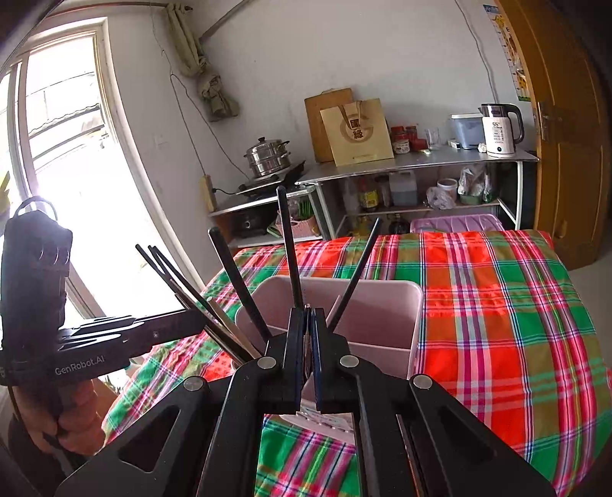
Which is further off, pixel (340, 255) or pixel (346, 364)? pixel (340, 255)
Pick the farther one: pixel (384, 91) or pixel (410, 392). pixel (384, 91)
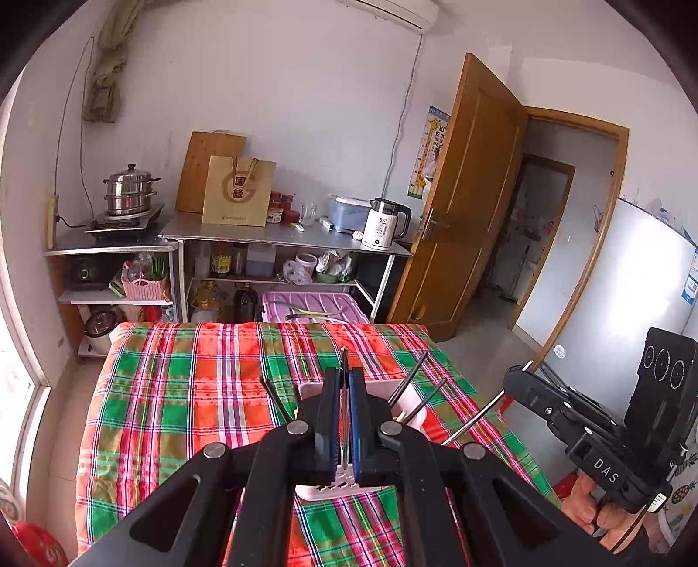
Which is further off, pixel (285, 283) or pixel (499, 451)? pixel (285, 283)
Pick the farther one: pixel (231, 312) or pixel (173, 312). pixel (231, 312)
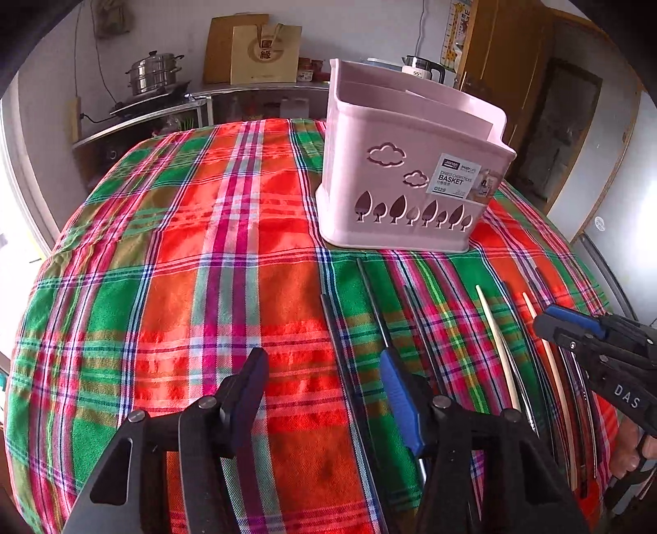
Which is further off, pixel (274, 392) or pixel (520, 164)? pixel (520, 164)
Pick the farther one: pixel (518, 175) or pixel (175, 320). pixel (518, 175)
